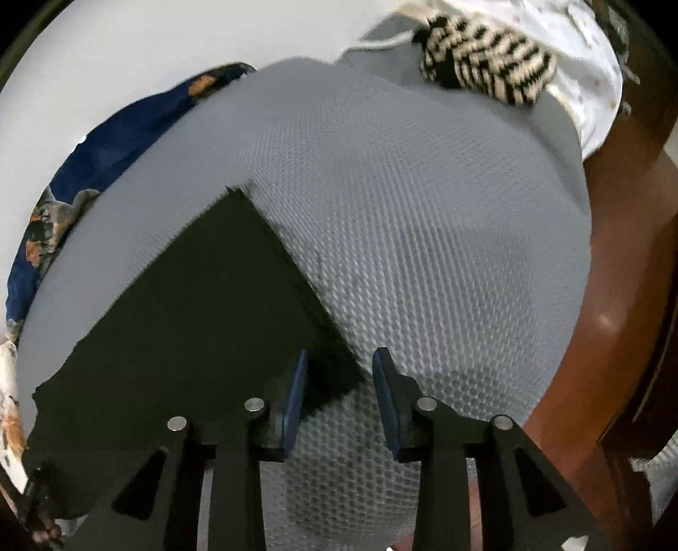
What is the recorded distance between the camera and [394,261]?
0.174 m

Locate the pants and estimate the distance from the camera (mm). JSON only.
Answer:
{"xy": [190, 331], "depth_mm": 181}

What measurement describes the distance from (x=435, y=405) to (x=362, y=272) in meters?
0.113

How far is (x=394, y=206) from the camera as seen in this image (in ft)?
0.629

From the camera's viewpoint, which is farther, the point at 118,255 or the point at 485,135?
the point at 118,255

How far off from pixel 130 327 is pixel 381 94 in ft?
1.274

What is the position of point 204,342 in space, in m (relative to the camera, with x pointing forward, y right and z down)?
(0.175, -0.101, 0.042)

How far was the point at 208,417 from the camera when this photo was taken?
0.499 feet

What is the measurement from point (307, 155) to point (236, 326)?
0.173m

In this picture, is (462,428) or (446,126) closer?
(462,428)

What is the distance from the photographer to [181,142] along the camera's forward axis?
314 mm

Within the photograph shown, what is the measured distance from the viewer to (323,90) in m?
0.285

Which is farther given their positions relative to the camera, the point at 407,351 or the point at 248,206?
the point at 248,206

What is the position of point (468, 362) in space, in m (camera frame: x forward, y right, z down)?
(0.140, 0.079, 0.046)

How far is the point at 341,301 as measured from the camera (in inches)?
6.66

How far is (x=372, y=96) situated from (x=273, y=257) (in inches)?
9.56

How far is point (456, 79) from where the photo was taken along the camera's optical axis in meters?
0.330

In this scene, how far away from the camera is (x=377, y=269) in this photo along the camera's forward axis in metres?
0.174
